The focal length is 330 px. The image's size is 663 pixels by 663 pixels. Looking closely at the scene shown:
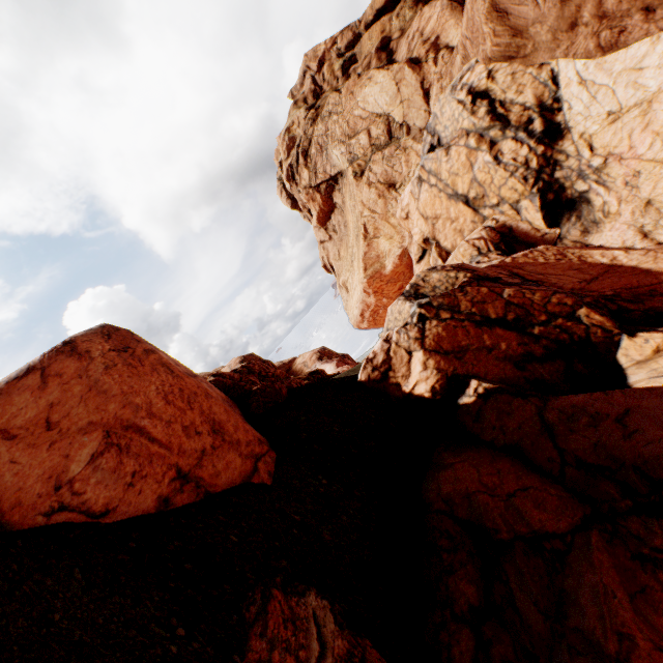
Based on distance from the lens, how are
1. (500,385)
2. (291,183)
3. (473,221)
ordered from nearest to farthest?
(500,385) < (473,221) < (291,183)

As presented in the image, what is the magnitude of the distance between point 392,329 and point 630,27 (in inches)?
518

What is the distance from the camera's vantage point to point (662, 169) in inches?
420

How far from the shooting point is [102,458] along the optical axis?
581 cm

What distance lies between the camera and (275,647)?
464 cm

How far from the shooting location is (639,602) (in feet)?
13.1

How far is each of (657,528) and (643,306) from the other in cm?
668

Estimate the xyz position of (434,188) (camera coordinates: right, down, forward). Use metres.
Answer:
(5.66, -7.87, 18.19)

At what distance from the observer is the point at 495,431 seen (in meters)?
7.17

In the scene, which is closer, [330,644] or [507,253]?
[330,644]

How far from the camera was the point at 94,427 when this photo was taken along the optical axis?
5973 millimetres

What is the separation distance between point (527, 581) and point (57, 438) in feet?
26.2

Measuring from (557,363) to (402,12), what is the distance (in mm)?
34784

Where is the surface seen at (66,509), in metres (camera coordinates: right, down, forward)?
(-4.39, 2.95, 5.50)

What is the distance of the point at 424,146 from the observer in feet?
61.4

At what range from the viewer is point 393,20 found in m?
29.1

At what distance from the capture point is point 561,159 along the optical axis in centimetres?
1321

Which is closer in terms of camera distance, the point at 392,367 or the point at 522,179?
the point at 392,367

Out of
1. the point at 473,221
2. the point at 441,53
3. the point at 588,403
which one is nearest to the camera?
the point at 588,403

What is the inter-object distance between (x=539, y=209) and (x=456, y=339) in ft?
29.4

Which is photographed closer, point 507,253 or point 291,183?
point 507,253

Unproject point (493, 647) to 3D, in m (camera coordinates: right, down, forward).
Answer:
(2.30, 4.49, 4.70)

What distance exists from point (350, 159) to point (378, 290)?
1211 cm
